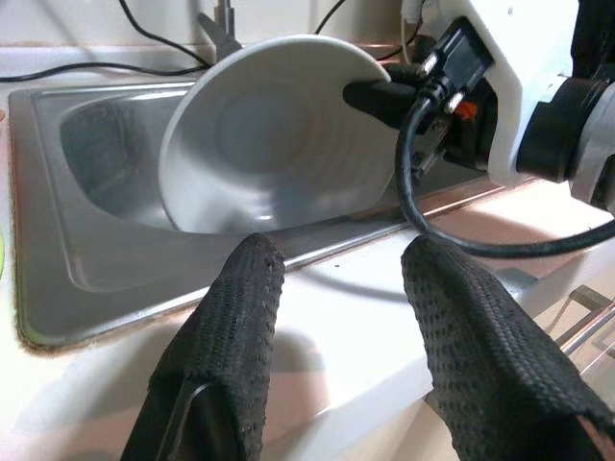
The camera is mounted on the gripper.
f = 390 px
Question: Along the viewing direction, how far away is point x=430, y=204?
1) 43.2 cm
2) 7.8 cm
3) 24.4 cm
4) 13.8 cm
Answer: 3) 24.4 cm

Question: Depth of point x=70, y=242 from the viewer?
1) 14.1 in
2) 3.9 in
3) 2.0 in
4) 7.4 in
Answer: 4) 7.4 in

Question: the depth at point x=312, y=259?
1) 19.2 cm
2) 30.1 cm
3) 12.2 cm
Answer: 1) 19.2 cm

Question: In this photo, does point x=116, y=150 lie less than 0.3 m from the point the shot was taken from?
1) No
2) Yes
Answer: 1) No

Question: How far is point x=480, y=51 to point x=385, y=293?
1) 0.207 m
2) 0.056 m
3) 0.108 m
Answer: 3) 0.108 m

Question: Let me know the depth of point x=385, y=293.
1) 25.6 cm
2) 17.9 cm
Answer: 2) 17.9 cm

